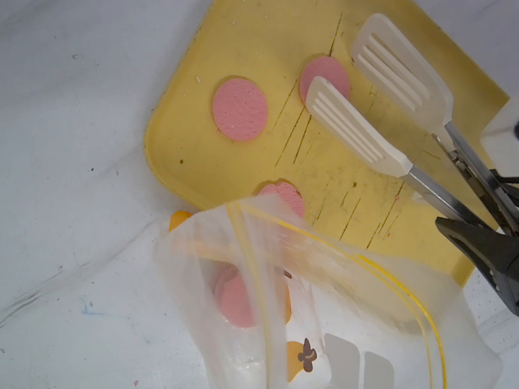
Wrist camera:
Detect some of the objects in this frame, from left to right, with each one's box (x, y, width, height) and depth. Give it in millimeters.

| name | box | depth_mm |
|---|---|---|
| pink round slice | [212, 78, 56, 63] | 230 |
| pink round slice | [258, 181, 47, 37] | 249 |
| pink round slice | [299, 56, 51, 47] | 240 |

